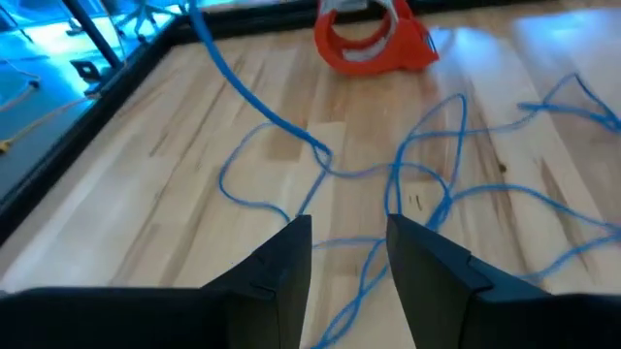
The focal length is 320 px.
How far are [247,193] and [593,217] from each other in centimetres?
25.5

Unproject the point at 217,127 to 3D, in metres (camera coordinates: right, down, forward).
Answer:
(-0.107, -0.056, 0.351)

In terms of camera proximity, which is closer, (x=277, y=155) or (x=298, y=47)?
(x=277, y=155)

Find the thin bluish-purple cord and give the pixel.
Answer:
(445, 197)

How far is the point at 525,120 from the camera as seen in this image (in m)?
0.274

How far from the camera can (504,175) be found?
0.241m

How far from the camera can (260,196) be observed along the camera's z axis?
27.4 cm

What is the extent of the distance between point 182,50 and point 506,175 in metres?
0.494

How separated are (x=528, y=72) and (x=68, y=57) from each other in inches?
145.37

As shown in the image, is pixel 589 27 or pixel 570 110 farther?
pixel 589 27

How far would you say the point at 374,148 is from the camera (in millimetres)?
286

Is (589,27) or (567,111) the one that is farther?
(589,27)

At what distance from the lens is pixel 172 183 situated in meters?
0.305

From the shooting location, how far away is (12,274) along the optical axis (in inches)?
10.47

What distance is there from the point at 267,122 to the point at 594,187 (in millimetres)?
285

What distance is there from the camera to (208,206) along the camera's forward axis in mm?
276

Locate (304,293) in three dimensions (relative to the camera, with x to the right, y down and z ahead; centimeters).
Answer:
(-0.3, 3.4, 9.1)

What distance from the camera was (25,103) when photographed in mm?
2414
